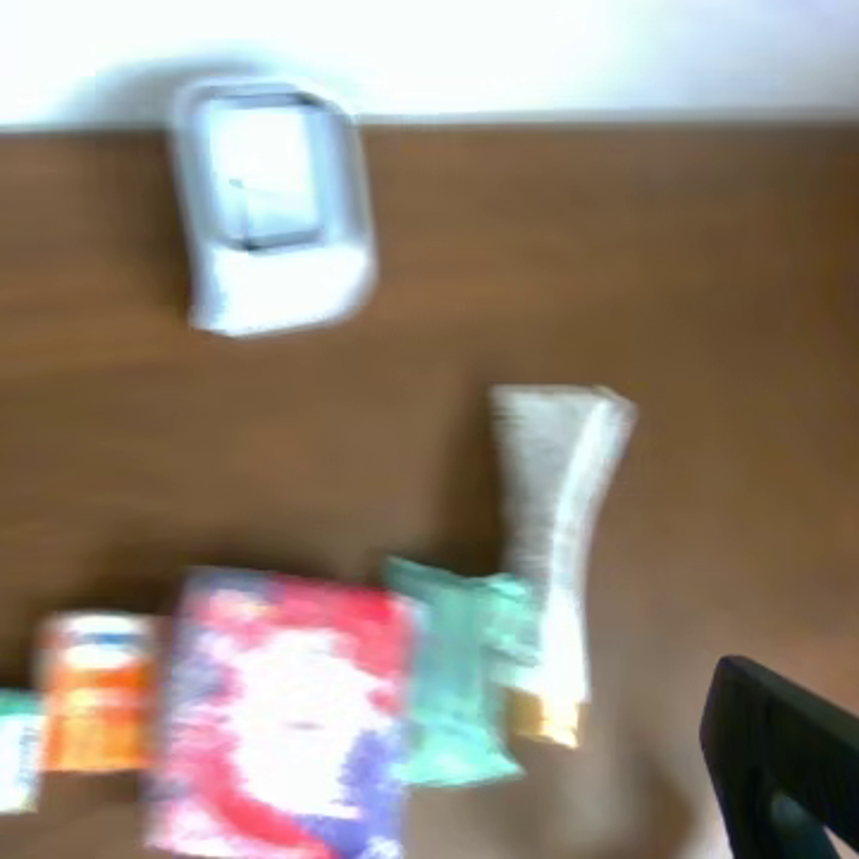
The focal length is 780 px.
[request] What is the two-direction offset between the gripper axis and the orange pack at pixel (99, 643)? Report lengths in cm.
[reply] left: 11.6 / down: 19.8
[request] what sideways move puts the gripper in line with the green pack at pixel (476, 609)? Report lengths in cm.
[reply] right: 8.7
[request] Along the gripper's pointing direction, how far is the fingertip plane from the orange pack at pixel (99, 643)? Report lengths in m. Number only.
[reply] 0.235
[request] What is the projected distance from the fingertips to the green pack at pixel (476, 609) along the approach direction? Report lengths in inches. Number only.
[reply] 11.4
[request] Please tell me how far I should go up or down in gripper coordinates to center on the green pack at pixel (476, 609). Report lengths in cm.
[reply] down: 22.1
